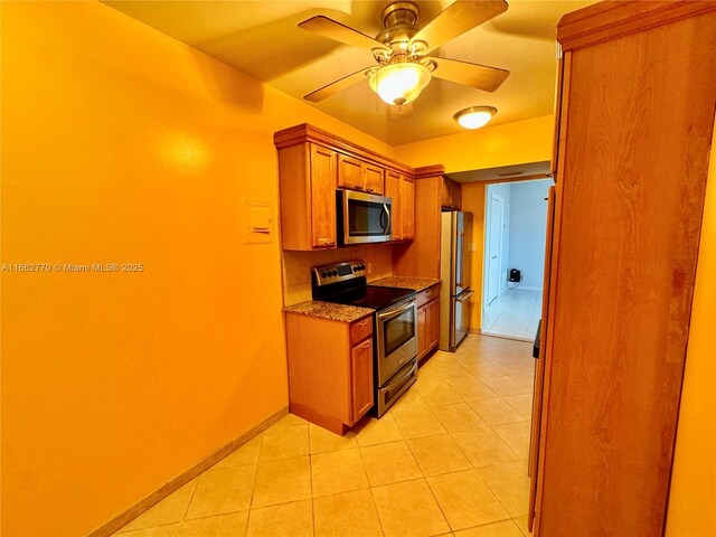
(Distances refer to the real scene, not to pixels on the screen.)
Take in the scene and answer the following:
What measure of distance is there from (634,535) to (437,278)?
2.61 metres

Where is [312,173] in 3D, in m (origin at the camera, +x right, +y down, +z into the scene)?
(-0.33, -0.69, 2.16)

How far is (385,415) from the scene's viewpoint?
2422 mm

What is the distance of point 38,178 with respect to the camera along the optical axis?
124 cm

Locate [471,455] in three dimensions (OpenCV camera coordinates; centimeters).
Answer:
(75, 123, 196)

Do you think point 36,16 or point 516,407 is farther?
point 516,407

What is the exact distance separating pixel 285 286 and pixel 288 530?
4.89 ft

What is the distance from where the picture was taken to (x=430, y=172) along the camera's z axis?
135 inches

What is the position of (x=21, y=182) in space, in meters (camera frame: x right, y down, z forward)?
(-1.36, -0.34, 1.20)

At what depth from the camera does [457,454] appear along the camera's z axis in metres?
1.98

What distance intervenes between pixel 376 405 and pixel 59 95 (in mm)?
2562

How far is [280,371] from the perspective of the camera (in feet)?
7.83

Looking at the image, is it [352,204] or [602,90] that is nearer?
[602,90]

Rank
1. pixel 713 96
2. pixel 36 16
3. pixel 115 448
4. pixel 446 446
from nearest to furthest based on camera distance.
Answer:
pixel 713 96 < pixel 36 16 < pixel 115 448 < pixel 446 446

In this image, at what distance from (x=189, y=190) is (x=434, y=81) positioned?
1.82 meters

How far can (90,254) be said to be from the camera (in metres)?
1.39

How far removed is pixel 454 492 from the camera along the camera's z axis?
168 centimetres

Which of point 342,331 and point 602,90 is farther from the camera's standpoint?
point 342,331

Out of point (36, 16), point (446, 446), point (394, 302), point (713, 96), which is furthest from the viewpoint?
point (394, 302)

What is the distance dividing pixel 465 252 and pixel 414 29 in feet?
9.26

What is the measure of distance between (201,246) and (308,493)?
5.16 ft

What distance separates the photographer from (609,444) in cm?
104

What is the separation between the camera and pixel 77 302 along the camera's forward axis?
1.36 meters
